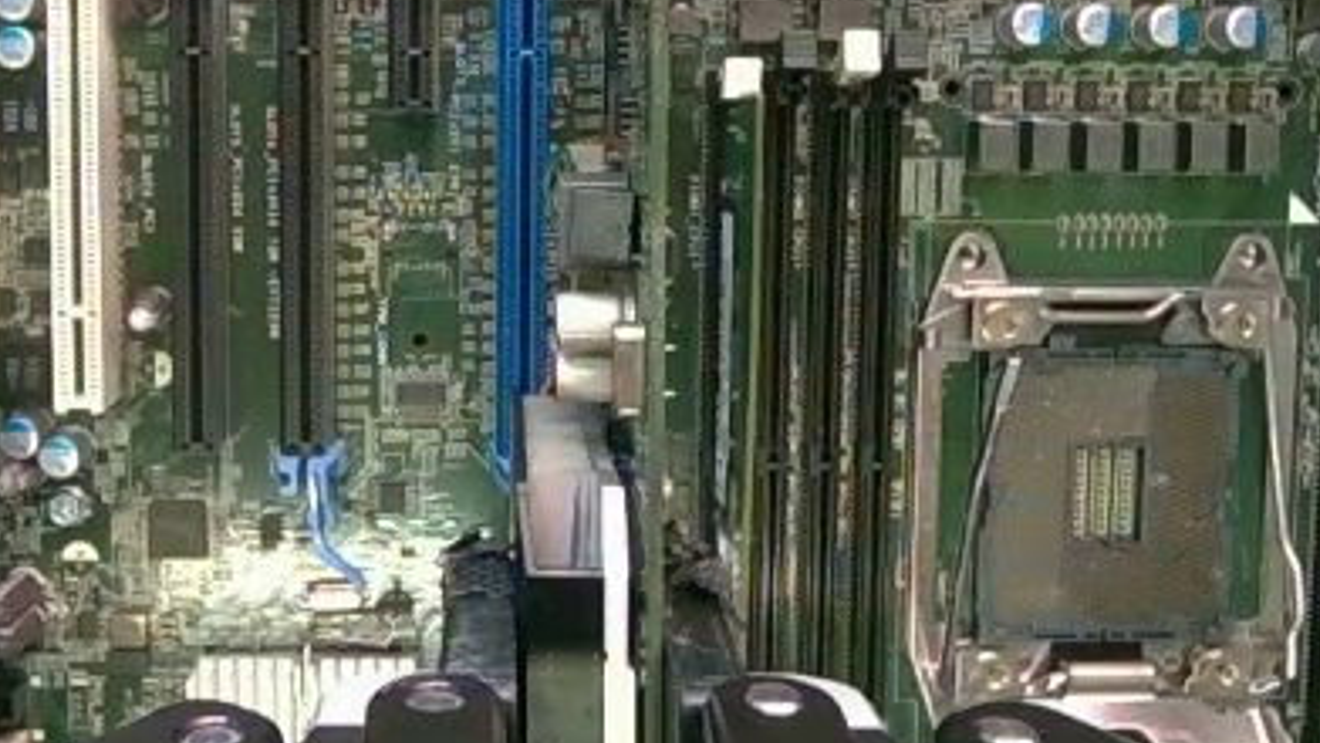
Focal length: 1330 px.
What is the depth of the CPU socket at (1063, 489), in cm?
26.6
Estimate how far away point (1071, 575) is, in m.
0.262
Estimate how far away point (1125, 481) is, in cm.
26.1
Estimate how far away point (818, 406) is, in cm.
25.9
